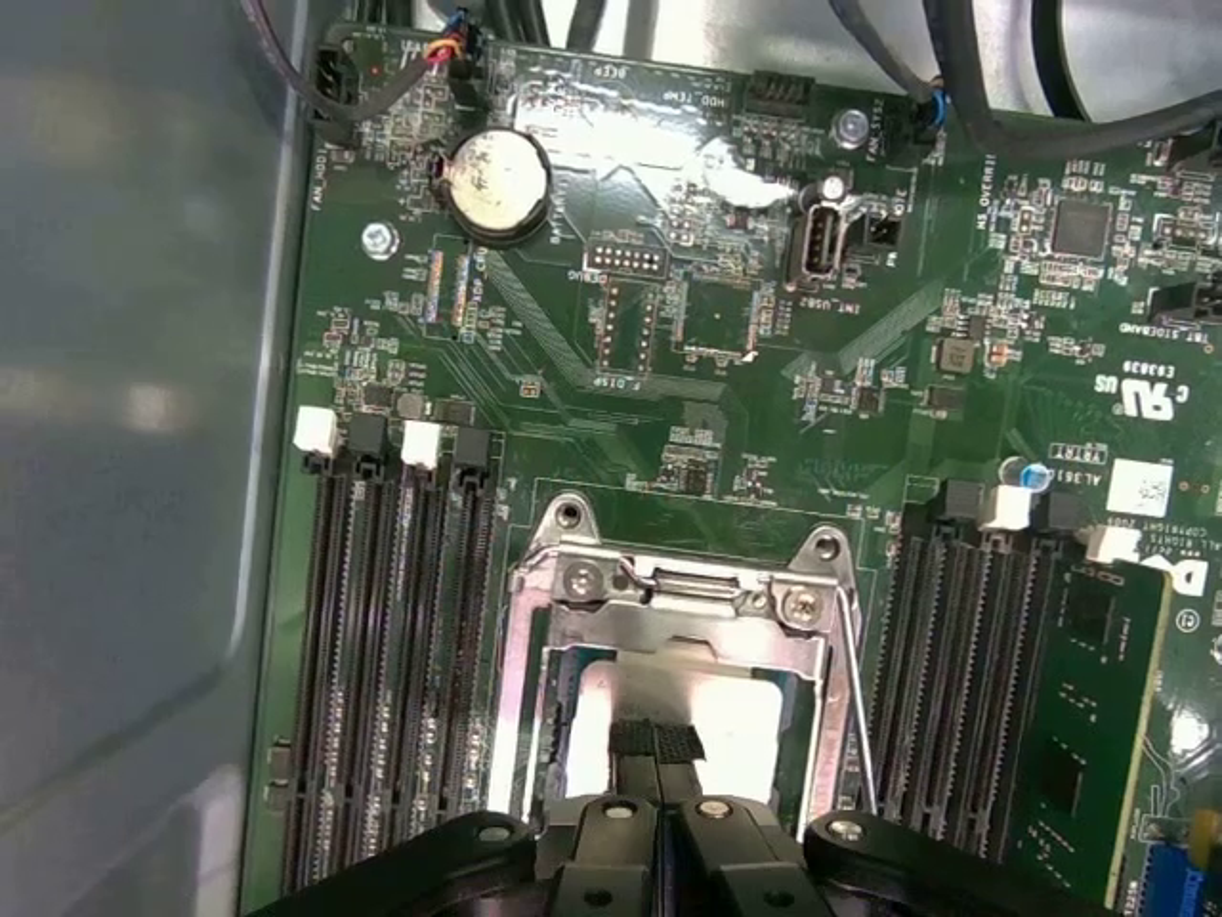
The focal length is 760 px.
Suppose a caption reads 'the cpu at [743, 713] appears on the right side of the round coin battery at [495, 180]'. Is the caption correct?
yes
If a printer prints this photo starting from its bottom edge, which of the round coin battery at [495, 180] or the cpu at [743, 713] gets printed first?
the cpu
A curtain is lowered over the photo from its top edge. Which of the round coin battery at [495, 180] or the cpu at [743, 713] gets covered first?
the round coin battery
